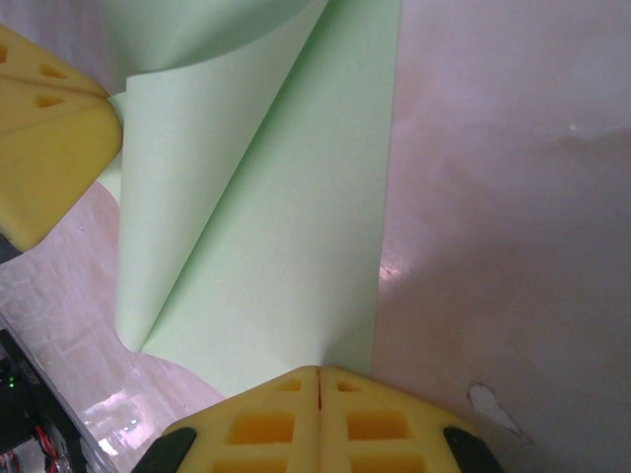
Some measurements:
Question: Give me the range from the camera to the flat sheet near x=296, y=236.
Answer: 3.4 inches

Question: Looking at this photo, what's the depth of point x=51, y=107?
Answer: 3.4 inches

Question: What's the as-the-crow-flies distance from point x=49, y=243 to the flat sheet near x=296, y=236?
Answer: 7.7 inches

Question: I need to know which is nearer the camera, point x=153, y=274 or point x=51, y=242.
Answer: point x=153, y=274

